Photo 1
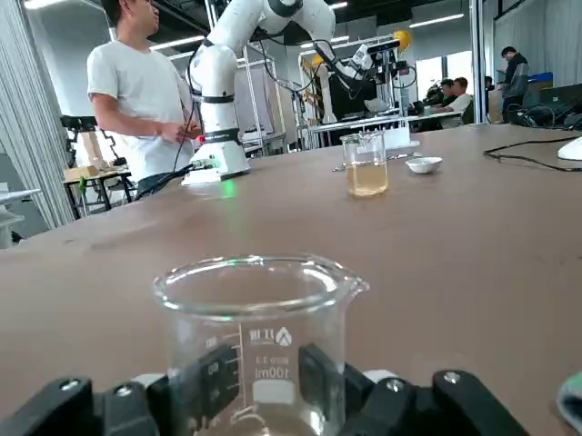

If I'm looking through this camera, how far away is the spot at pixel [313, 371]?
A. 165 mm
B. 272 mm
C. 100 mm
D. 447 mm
C. 100 mm
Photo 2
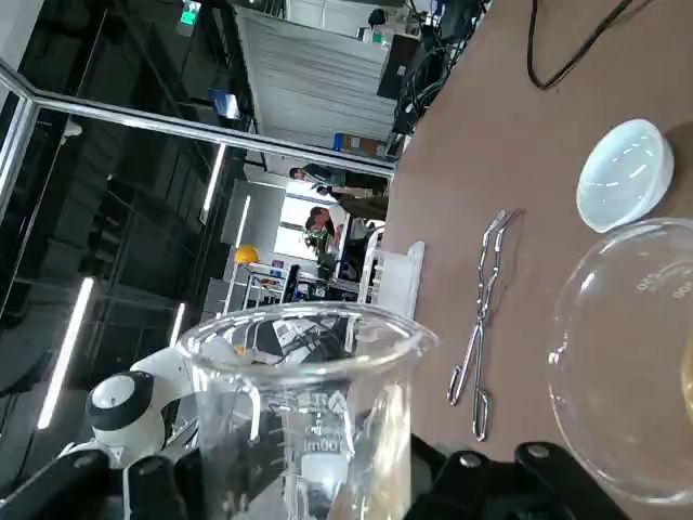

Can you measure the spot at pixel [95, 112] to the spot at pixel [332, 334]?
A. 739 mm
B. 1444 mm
B. 1444 mm
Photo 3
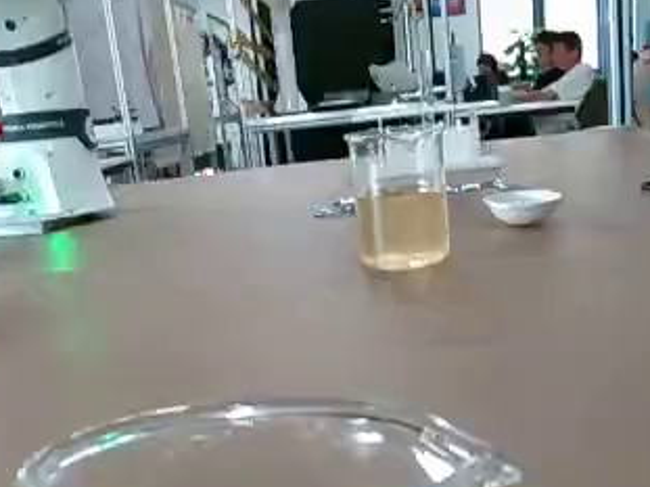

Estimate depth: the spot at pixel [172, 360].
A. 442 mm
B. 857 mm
A. 442 mm
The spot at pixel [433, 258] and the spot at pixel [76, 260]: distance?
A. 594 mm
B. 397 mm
B. 397 mm
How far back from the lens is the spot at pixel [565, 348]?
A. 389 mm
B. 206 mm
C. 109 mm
A. 389 mm
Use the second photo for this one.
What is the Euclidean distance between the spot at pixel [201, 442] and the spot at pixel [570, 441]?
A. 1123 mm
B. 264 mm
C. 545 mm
B. 264 mm
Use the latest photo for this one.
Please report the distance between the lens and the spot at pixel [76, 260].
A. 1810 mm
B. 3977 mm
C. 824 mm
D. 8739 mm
C. 824 mm
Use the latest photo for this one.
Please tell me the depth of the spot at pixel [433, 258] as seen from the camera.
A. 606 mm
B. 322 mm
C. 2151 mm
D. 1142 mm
A. 606 mm
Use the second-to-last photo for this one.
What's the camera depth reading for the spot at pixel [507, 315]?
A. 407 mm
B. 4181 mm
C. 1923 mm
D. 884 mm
A. 407 mm
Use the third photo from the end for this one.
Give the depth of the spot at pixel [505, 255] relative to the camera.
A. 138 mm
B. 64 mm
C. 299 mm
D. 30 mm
C. 299 mm
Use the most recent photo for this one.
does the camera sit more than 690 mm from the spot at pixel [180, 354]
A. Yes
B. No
B. No
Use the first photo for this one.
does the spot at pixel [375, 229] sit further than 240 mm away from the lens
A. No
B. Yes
B. Yes
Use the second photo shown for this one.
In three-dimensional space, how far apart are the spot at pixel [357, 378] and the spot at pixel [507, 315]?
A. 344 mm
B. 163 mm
A. 344 mm
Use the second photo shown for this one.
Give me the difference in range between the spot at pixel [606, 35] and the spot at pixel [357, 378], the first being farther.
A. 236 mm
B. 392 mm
A. 236 mm
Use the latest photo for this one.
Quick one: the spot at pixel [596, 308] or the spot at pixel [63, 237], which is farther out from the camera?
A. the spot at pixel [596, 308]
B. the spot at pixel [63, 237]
B. the spot at pixel [63, 237]
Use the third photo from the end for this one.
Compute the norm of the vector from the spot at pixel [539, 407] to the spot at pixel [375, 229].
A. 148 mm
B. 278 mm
B. 278 mm
